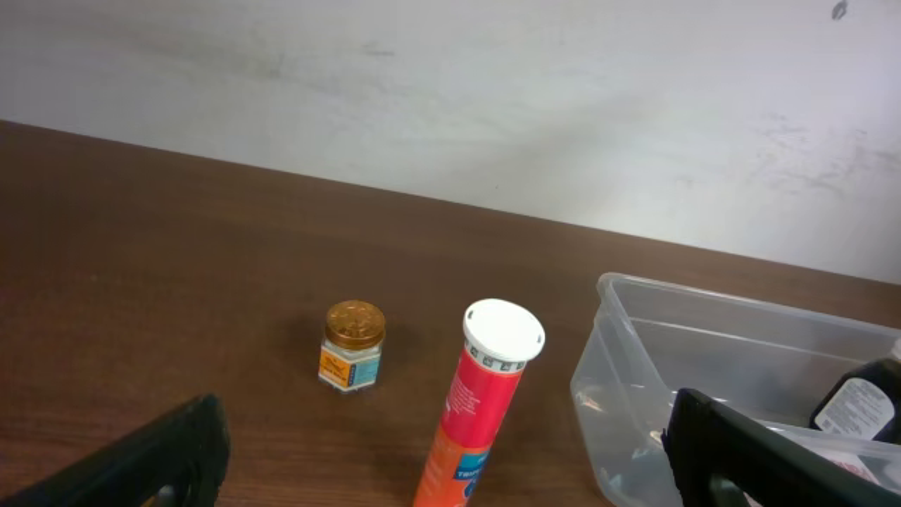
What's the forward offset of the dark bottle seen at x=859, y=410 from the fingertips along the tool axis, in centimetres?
The dark bottle seen at x=859, y=410 is 19 centimetres ahead.
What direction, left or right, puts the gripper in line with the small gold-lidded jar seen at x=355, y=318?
Left, as far as I can tell.
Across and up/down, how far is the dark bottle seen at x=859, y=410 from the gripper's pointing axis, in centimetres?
To center the dark bottle seen at x=859, y=410 on the tool axis, the gripper moves 31 centimetres to the right and 18 centimetres down.
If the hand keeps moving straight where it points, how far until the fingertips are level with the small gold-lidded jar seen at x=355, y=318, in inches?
Close to 7 inches.
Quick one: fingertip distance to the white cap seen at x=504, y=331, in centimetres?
Approximately 9 centimetres.
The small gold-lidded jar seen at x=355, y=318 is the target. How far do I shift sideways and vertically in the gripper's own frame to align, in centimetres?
The gripper should go 6 centimetres to the left and 10 centimetres down.
